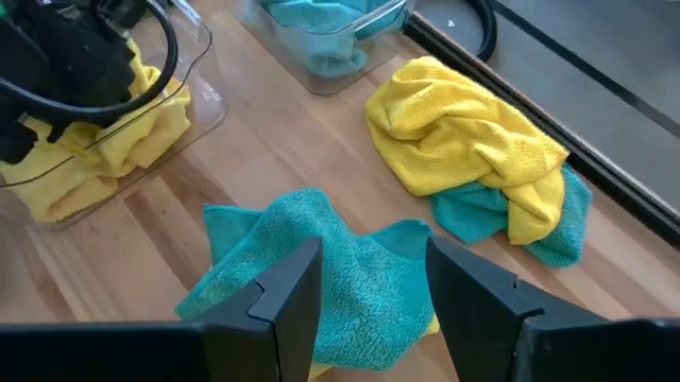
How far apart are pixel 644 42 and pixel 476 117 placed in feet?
6.62

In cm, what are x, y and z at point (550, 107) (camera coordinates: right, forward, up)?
(90.4, 151.1, 37.1)

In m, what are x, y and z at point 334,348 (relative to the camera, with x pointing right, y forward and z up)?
(-0.010, 0.271, -0.124)

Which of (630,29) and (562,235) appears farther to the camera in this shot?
(630,29)

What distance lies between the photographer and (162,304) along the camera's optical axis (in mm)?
324

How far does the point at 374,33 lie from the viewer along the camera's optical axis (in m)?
0.39

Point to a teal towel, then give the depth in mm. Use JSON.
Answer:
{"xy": [356, 284], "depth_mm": 290}

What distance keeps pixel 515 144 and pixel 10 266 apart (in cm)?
51.1

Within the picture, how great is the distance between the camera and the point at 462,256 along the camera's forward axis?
0.09 m

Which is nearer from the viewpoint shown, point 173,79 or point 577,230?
point 577,230

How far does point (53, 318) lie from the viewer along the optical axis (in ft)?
1.03

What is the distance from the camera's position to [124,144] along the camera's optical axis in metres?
0.34

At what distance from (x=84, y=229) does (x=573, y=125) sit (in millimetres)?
1719

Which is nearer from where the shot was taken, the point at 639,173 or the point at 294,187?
the point at 294,187

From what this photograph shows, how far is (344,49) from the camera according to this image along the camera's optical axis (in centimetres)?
38.1

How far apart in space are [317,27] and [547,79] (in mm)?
1581

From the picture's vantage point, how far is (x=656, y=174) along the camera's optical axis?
140.6 centimetres

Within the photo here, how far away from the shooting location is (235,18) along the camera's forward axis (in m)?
0.47
